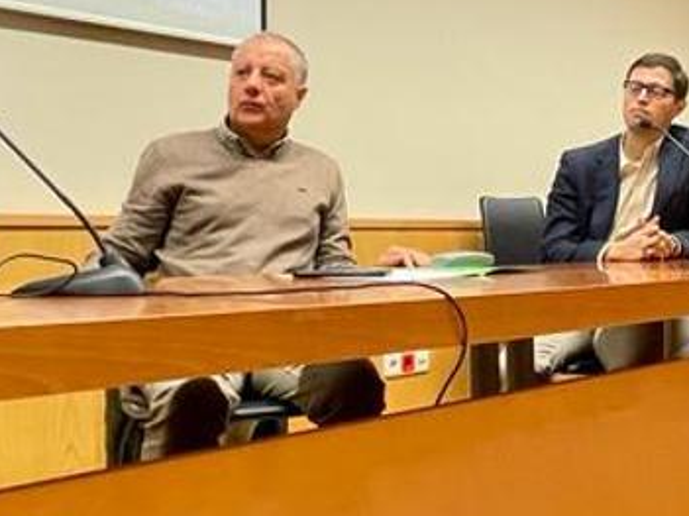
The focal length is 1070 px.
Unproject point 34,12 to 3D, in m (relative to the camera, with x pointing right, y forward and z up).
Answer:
(-0.64, 2.40, 0.53)

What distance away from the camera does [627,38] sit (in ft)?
12.6

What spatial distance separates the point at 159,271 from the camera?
225cm

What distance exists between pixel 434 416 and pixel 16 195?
1627mm

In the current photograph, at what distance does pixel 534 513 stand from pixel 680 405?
27 cm

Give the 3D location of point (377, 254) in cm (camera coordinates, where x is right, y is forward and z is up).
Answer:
(11, 294, 1)

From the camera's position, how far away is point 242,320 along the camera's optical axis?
805mm

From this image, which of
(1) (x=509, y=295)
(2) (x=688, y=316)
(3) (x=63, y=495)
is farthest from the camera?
(2) (x=688, y=316)

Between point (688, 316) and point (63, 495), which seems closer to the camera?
point (63, 495)

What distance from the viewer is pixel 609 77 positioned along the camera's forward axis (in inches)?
148

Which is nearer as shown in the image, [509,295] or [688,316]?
[509,295]

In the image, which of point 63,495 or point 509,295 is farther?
point 509,295

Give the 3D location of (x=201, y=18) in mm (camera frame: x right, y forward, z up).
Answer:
(-328, 2649, 580)

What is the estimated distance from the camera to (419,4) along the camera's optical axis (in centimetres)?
312

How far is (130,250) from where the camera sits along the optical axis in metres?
2.25

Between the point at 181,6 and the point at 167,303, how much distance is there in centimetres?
178

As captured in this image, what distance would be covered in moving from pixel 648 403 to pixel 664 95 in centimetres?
155

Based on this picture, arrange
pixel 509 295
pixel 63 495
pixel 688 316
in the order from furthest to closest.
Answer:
pixel 688 316, pixel 509 295, pixel 63 495

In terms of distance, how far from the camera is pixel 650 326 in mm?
1310

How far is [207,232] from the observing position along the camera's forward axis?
223 cm

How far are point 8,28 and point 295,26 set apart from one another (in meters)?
0.74

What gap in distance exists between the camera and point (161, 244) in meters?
2.26

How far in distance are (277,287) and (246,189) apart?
1.04 metres
